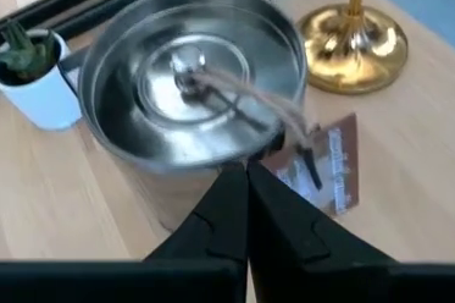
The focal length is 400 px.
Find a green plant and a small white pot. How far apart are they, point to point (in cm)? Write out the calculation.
Green plant: pixel (26, 59), depth ≈ 37.0 cm
Small white pot: pixel (45, 99), depth ≈ 37.6 cm
Gap in the image plane ≈ 4.1 cm
Depth gap = 37.6 - 37.0 = 0.6 cm
Straight-line distance = sqrt(gap in the image plane^2 + depth gap^2) = sqrt(4.1^2 + 0.6^2) = 4.1 cm
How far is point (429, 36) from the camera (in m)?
0.232
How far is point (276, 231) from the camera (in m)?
0.072
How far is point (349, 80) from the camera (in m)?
0.217
